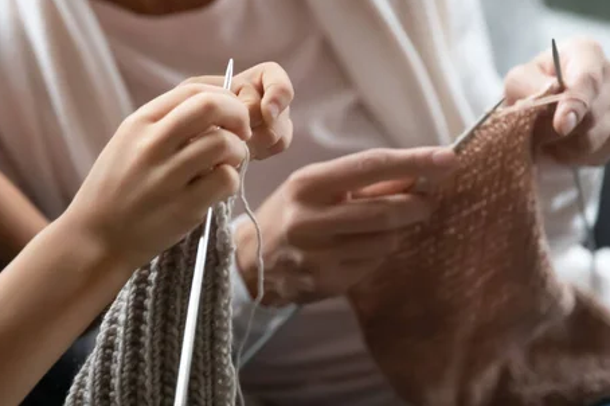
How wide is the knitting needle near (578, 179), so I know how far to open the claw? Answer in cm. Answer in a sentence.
The knitting needle near (578, 179) is roughly 0.4 centimeters across.
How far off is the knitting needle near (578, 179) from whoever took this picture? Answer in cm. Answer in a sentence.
The knitting needle near (578, 179) lies at roughly 95.0 centimeters from the camera.
